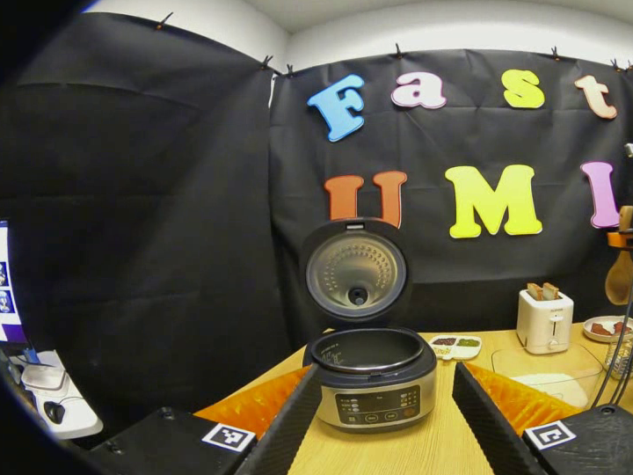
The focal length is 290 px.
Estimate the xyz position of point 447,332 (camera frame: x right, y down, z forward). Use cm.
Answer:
(42.3, 36.8, 81.0)

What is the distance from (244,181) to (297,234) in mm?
323

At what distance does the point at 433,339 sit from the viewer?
0.747 metres

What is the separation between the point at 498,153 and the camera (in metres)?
0.844

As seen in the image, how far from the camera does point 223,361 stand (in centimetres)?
91.5

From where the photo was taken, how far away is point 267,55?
1153 mm

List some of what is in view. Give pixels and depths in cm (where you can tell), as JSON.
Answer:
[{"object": "wooden table", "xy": [405, 464]}, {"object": "white toaster", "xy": [544, 320], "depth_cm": 48.3}, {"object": "small divided dish", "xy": [454, 345], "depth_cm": 67.7}, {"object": "rice cooker", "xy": [371, 376], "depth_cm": 34.9}, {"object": "wire chopstick holder", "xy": [628, 355]}]

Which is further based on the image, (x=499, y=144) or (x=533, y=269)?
(x=499, y=144)

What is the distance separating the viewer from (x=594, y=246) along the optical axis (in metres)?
0.642

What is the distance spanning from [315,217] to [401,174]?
0.382m

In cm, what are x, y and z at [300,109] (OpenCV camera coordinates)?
(-11.1, -66.0, 117.6)

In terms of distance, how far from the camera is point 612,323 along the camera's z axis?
463 mm

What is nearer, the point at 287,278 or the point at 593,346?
the point at 593,346

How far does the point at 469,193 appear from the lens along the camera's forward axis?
89.0 centimetres

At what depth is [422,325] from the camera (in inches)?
36.41

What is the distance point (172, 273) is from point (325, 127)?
873mm

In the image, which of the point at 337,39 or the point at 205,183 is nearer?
the point at 205,183

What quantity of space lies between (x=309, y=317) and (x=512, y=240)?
0.870m
